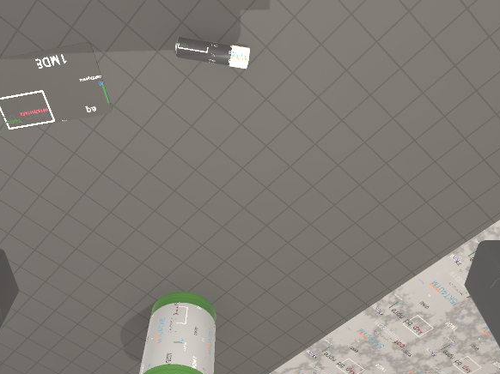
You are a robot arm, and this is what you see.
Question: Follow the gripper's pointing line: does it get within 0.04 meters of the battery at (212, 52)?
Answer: Yes.

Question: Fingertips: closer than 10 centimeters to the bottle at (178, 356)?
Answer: No.

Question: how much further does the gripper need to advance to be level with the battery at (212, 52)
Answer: ~24.3 centimeters.

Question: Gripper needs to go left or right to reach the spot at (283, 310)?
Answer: Right.

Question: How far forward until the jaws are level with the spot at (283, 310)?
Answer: ~24.8 centimeters.

